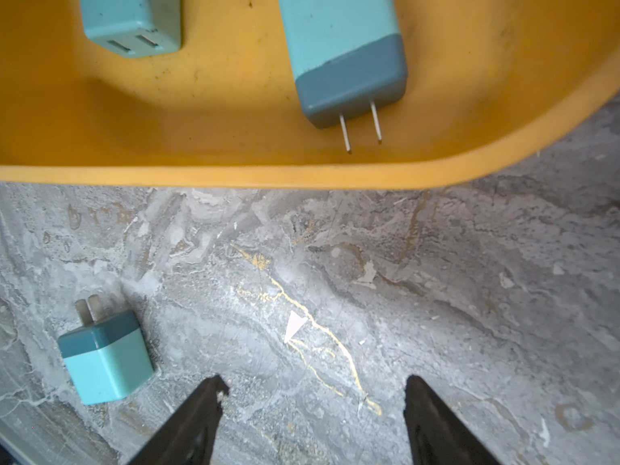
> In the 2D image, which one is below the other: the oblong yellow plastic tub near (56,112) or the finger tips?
the finger tips
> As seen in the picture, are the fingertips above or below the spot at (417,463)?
above
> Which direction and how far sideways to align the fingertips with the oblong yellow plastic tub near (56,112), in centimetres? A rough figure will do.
left by 14
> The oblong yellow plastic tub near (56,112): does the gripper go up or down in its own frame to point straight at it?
up
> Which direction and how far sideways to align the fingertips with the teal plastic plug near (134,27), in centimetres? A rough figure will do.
left by 9
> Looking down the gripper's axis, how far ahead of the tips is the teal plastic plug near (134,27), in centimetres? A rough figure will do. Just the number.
9
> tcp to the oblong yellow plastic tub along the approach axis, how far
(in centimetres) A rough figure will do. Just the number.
9
